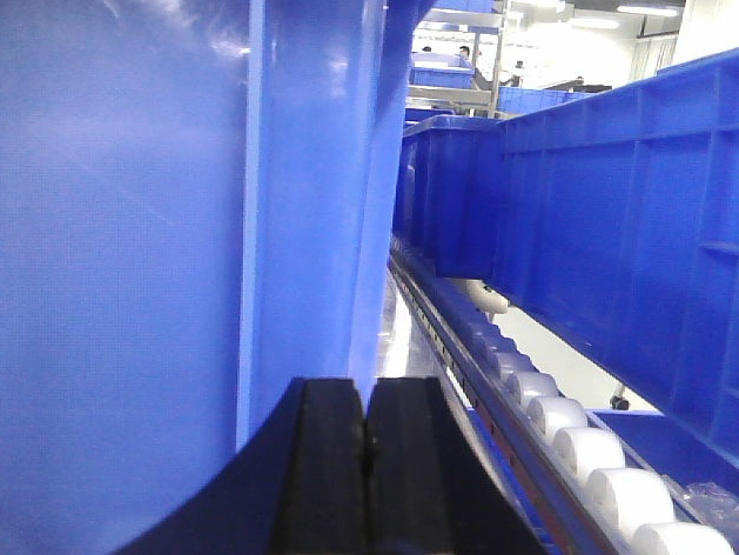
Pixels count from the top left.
Q: What's the camera's distance to the point at (x=88, y=421)?
A: Approx. 19 cm
Q: Checking: how far is the point at (x=736, y=427) from my camera right now?
A: Approx. 24 cm
Q: Compared with the point at (x=371, y=525), is the point at (x=620, y=301) closer to the camera? Yes or no?
A: No
